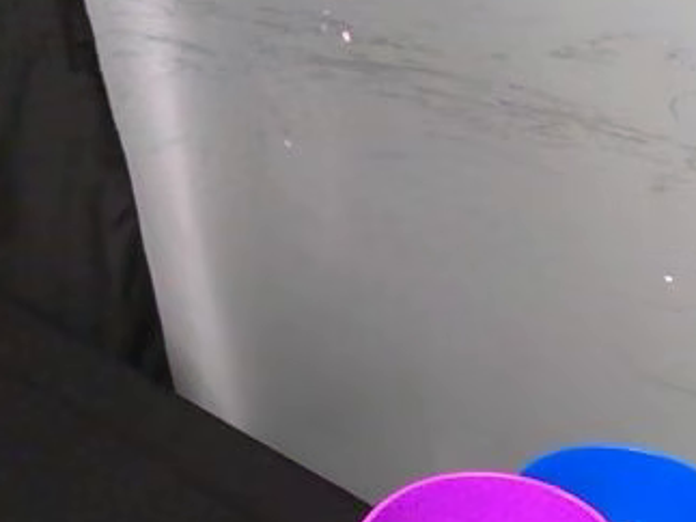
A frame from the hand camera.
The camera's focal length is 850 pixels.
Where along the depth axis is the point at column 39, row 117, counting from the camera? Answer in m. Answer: 0.879 metres.
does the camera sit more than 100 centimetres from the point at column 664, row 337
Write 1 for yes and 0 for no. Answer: 0
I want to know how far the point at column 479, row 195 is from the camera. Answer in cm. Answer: 71.7 centimetres.
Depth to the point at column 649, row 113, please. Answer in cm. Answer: 58.9 centimetres.
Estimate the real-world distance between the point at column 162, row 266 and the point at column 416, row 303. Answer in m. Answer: 0.427 metres.
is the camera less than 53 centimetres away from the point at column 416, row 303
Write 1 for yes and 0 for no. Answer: 0
